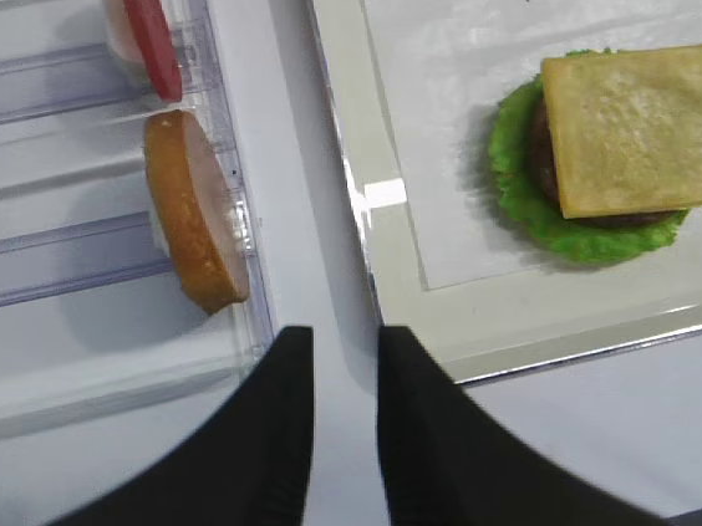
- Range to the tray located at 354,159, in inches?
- about 13.5 in
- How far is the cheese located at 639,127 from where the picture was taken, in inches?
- about 12.0 in
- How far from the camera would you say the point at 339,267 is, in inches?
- about 13.5 in
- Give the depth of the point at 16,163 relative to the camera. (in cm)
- about 33.6 cm
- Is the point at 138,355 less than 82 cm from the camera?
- yes
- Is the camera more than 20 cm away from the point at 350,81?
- yes
